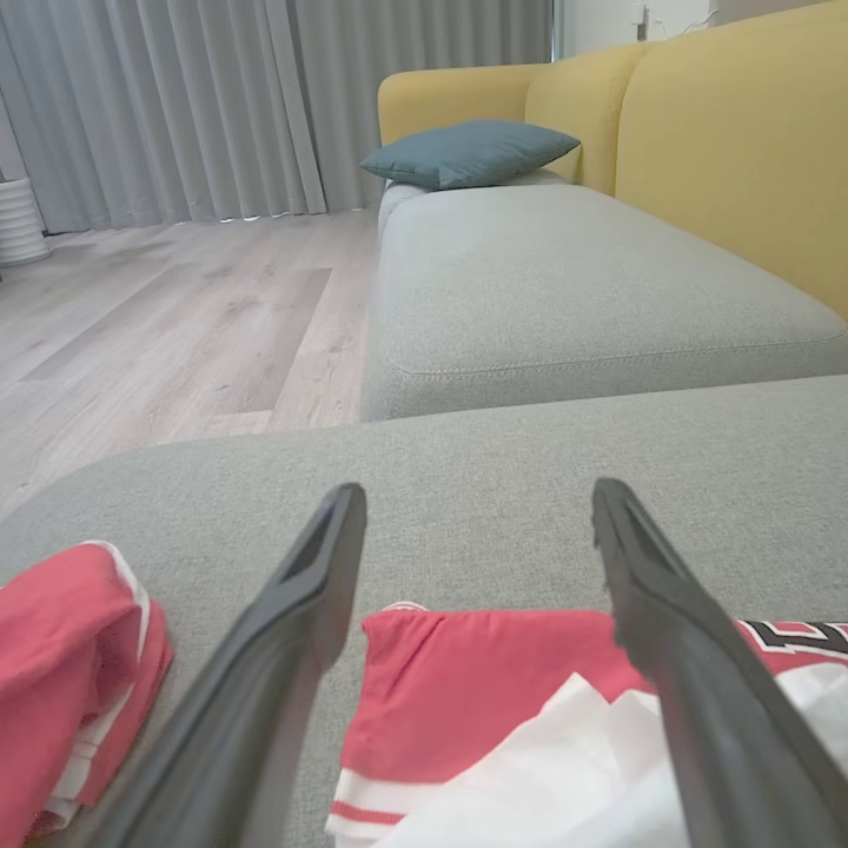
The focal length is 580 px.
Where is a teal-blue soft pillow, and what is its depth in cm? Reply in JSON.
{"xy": [472, 154], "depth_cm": 152.7}
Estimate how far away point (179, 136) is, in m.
3.18
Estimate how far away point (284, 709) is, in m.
0.07
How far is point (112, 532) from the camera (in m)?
0.32
